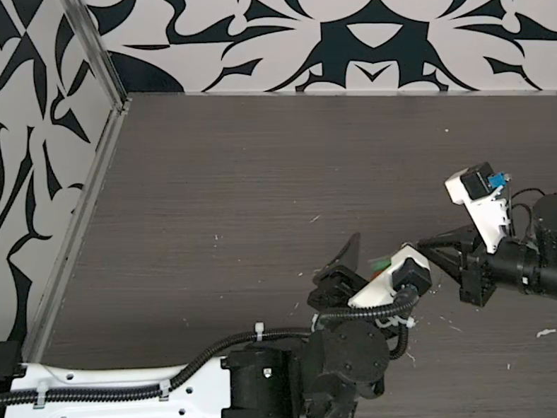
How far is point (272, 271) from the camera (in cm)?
95.9
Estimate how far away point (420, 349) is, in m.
0.870
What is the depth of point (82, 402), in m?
0.445
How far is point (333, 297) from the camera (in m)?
0.587
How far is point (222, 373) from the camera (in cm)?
49.9
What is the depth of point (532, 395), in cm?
82.4
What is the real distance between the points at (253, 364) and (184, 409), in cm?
7.2
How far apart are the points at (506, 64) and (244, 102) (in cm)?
61.2
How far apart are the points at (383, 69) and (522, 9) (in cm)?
32.3
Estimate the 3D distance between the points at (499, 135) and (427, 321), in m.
0.472
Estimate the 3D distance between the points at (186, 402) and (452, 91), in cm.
96.2
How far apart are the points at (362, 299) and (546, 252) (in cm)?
19.9
